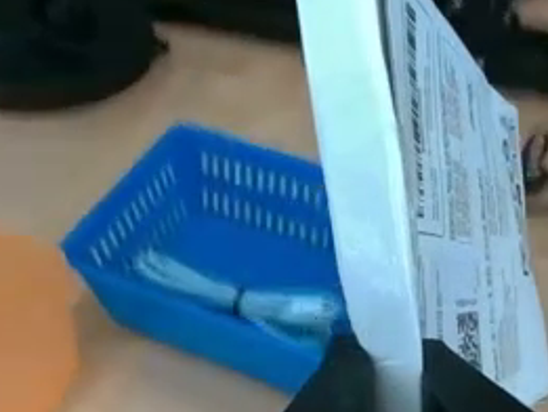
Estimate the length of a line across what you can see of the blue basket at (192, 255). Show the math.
Physical size ≈ 11.6 cm
Edge pixels: (179, 347), (259, 146)
Apparent size = √((259 - 179)² + (347 - 146)²) = 216 px
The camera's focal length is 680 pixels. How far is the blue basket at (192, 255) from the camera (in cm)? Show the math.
Depth = focal length · physical size / apparent size = 680 · 11.6 / 216 = 36.5 cm
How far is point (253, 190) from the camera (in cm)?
38.6
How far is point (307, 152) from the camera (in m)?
0.463
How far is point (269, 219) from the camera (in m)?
0.394
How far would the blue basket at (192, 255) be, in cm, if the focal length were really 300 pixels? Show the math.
Depth = focal length · physical size / apparent size = 300 · 11.6 / 216 = 16.1 cm
